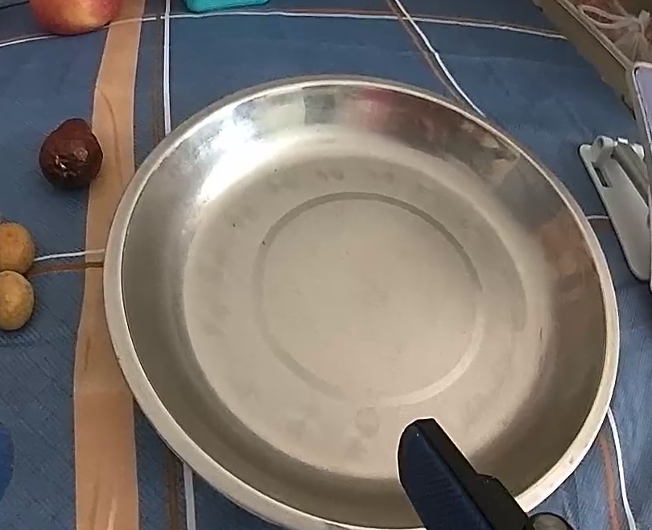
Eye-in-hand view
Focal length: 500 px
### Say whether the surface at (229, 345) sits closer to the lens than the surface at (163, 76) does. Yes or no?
yes

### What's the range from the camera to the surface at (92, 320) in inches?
7.9 inches

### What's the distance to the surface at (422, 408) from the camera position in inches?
8.0 inches

